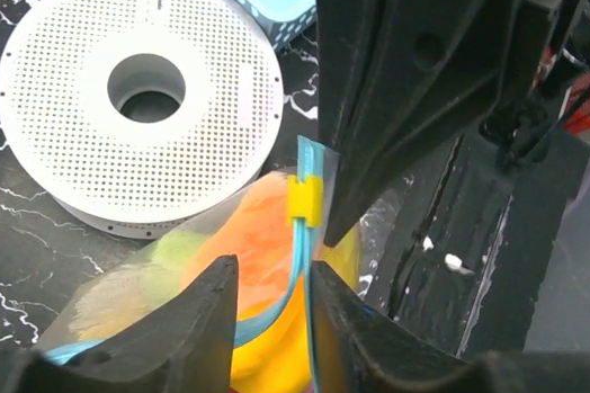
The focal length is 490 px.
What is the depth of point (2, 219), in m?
0.371
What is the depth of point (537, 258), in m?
0.448
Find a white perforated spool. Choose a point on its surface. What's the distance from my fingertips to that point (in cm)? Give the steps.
Where the fingertips would meet: pixel (270, 268), depth ≈ 14.9 cm
White perforated spool: pixel (136, 173), depth ≈ 33.2 cm
Forward = object depth − fingertip depth = 33.2 − 14.9 = 18.3 cm
Right of the fingertips ≈ -9.4 cm
Down from the fingertips ≈ -4.2 cm
Straight-line distance = √(forward² + right² + down²) = √(18.3² + (-9.4)² + (-4.2)²) = 21.0 cm
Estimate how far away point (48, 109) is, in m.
0.332
